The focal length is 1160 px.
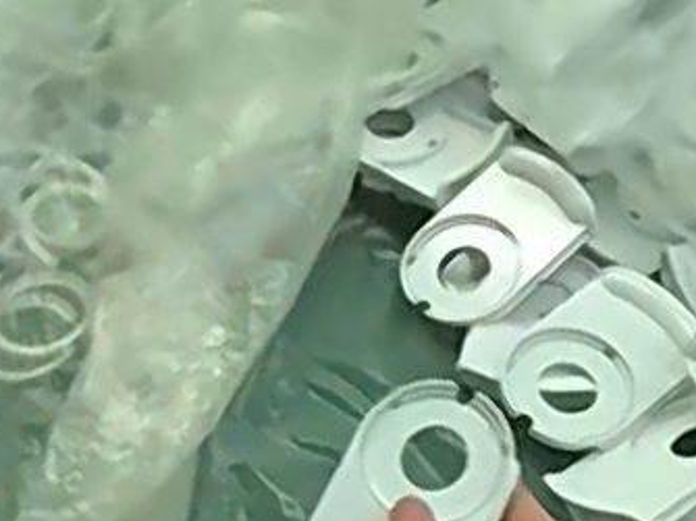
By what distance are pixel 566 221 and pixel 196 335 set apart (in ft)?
0.546

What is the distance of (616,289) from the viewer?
19.41 inches

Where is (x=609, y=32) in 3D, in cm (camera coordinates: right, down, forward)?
(11.6, -10.1, 53.8)

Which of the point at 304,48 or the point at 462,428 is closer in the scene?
the point at 462,428

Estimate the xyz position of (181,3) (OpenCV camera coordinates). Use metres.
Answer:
(-0.080, -0.122, 0.558)

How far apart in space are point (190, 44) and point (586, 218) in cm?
19.7

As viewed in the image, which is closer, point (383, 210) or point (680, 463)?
point (680, 463)

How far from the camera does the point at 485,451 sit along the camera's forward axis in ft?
1.288

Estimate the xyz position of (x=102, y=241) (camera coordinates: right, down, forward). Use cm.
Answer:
(-11.5, -0.8, 53.5)

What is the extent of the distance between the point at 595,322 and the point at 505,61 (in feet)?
0.487

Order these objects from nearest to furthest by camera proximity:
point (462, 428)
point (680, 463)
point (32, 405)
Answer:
point (462, 428) < point (680, 463) < point (32, 405)

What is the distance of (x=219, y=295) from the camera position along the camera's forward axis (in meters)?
0.483

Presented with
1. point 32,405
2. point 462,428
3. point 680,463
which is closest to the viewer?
point 462,428

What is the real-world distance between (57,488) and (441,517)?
150mm

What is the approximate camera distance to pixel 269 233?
506 millimetres

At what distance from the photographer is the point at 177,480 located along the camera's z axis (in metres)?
0.439

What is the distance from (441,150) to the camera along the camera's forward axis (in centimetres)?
55.5

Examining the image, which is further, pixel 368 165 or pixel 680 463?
pixel 368 165

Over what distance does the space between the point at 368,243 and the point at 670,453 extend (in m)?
0.175

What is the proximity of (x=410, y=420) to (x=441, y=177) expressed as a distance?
0.551 feet

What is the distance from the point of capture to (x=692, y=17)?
1.771ft

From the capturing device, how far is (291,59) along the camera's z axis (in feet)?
1.692

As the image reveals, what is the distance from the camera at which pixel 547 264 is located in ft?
1.662
